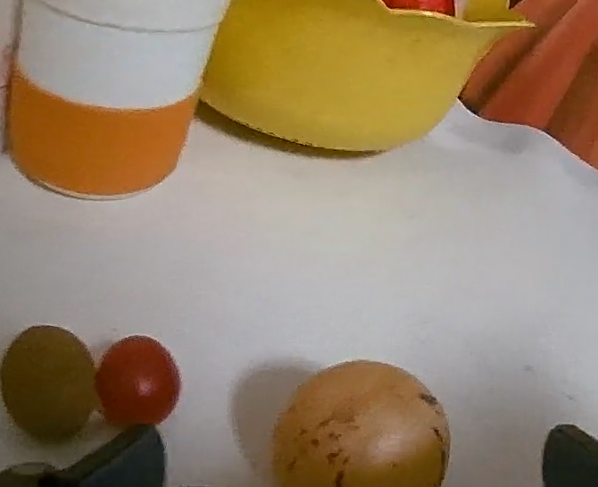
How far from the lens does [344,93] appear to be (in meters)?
0.303

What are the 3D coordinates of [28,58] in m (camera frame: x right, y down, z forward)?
(-0.102, -0.069, 0.227)

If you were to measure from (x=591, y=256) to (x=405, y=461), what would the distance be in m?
0.247

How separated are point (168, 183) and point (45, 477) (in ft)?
0.626

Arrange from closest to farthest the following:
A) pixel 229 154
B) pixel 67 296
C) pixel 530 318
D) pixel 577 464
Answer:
pixel 577 464 → pixel 67 296 → pixel 530 318 → pixel 229 154

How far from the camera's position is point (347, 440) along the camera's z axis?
5.99 inches

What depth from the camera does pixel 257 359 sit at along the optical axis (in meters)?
0.212

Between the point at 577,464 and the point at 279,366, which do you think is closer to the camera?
the point at 577,464

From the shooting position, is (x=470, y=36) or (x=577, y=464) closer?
(x=577, y=464)

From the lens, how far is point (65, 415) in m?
0.158

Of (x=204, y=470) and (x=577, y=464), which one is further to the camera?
(x=204, y=470)

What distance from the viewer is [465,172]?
38.8cm

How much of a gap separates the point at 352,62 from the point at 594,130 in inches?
20.88

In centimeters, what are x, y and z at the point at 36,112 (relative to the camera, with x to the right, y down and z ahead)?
(-10.1, -5.0, 23.6)

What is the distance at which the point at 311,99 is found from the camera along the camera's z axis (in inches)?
12.05

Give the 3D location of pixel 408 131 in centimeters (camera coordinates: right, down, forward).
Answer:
(5.7, -5.9, 34.3)

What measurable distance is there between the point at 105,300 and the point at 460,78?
214 millimetres

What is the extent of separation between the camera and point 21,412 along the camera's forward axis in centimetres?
15.4

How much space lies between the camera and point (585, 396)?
24.3cm

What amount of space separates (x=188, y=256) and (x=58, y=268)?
5.0cm

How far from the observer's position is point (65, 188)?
252mm

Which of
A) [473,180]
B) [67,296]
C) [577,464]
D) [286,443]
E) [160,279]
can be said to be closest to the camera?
[577,464]

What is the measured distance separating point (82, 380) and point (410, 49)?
0.200 meters
